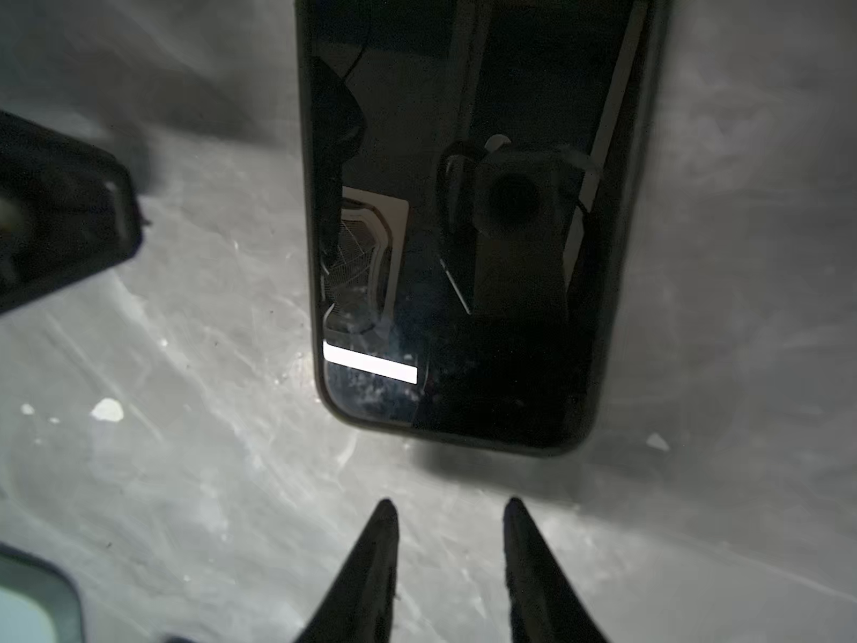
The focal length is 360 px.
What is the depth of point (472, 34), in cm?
7.9
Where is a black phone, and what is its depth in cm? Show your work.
Location: (474, 108)
Opposite edges: (307, 227), (627, 227)
Apparent span = 627 − 307 = 320 px
Actual span ≈ 8.0 cm
Depth = focal length × actual span / apparent span = 360 × 8.0 / 320 = 9.0 cm
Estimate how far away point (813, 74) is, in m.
0.072
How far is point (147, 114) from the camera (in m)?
0.096
